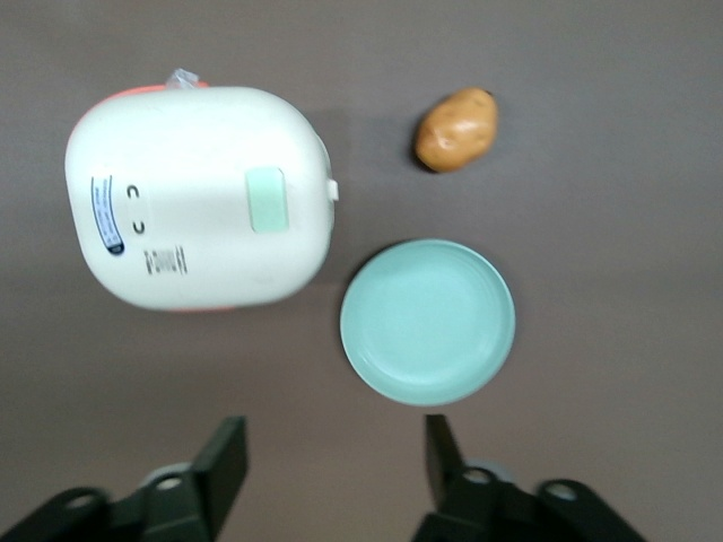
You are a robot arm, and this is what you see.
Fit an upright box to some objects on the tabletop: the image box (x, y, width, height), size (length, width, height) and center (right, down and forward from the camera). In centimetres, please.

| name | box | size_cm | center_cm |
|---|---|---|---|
| turquoise plate | [340, 239, 175, 166] | [19.6, 19.5, 1.5] | [7.6, 6.2, 51.0] |

